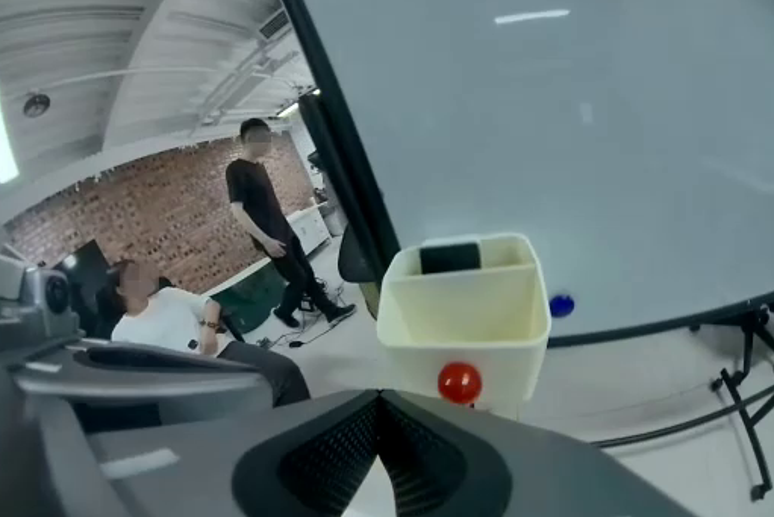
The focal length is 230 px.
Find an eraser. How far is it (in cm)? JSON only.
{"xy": [449, 256], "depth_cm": 19.2}
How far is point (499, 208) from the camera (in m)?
0.168
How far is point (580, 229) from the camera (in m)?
0.152
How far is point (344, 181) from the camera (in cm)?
18.4
